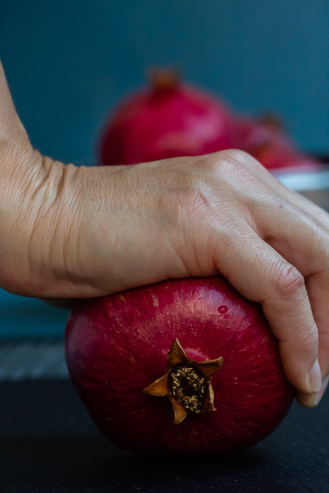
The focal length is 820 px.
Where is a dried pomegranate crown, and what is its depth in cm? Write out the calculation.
Location: (186, 383)
Opposite edges: (176, 338), (189, 413)
Apparent size = sqrt((189 - 176)**2 + (413 - 338)**2) = 76 px
Real size ~ 2.9 cm
Distance = focal length * real size / apparent size = 820 * 2.9 / 76 = 31.3 cm
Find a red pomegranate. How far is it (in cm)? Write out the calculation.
Location: (184, 380)
Opposite edges: (65, 341), (292, 394)
Apparent size = sqrt((292 - 65)**2 + (394 - 341)**2) = 233 px
Real size ~ 9.4 cm
Distance = focal length * real size / apparent size = 820 * 9.4 / 233 = 33.1 cm
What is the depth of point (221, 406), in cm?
33.2
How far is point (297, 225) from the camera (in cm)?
34.8
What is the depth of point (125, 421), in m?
0.339
